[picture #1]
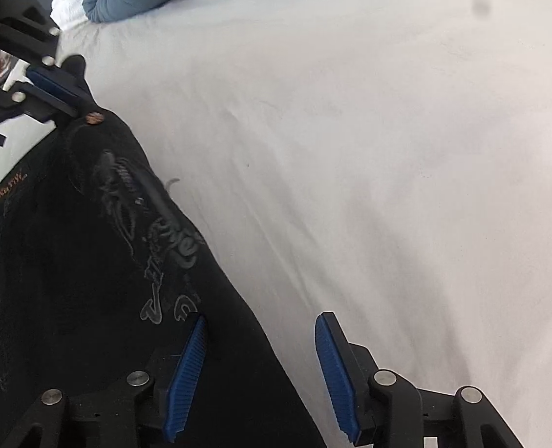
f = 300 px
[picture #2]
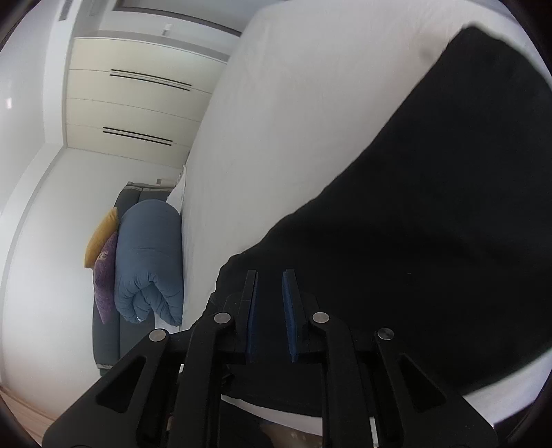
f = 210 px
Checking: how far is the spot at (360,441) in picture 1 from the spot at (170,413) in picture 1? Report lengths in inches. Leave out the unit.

2.0

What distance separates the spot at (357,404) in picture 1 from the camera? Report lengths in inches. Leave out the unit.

2.7

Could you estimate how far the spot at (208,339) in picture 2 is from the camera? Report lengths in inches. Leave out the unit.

2.6

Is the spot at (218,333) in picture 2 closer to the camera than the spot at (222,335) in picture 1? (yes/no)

Yes

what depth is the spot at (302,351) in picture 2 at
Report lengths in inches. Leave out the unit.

2.6

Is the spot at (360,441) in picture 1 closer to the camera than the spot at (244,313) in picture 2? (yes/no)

Yes

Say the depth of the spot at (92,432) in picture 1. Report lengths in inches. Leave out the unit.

2.2

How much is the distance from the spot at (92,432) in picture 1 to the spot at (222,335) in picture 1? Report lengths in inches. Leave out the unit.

2.8

